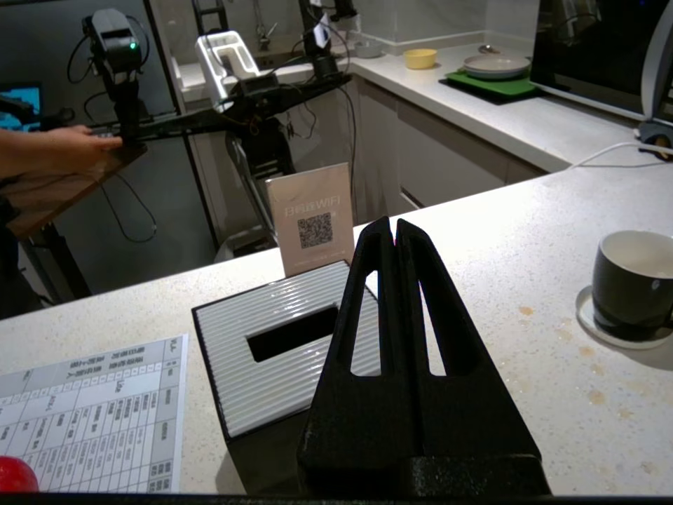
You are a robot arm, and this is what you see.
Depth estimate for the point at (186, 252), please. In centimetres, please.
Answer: 191.6cm.
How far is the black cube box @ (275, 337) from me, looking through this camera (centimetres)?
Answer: 32.3cm.
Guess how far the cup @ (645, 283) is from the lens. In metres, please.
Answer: 0.426m.
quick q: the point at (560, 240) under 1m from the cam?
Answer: Yes.
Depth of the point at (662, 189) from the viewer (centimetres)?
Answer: 73.6cm.
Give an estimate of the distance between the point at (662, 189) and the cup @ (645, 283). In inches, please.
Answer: 16.5in.
